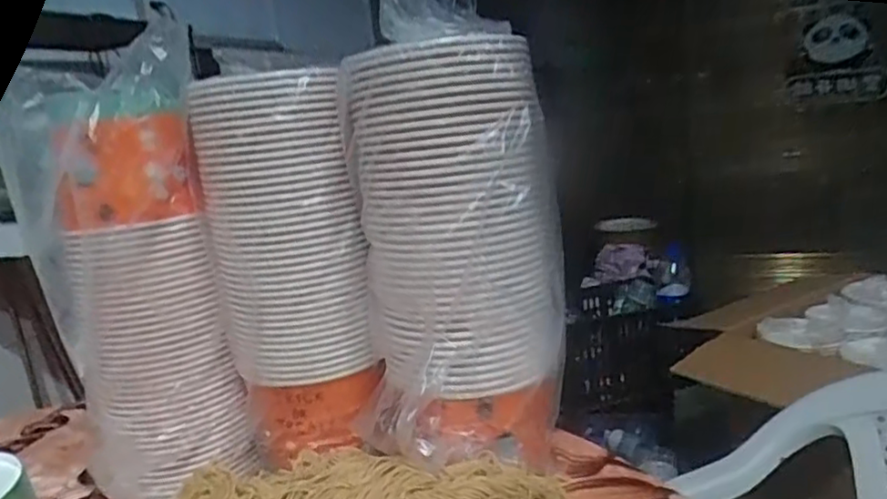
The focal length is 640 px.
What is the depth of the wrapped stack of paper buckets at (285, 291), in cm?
61.1
